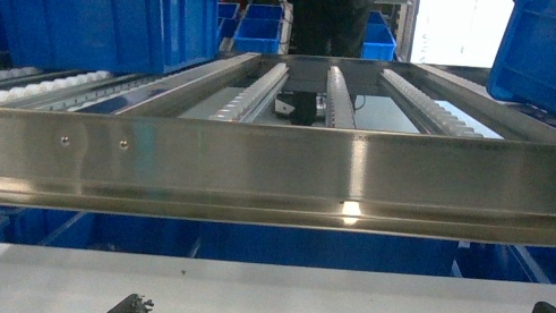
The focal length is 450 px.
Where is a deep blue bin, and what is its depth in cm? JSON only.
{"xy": [129, 24], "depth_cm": 87.9}
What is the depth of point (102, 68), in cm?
92.2
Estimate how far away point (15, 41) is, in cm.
91.0
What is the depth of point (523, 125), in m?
0.50
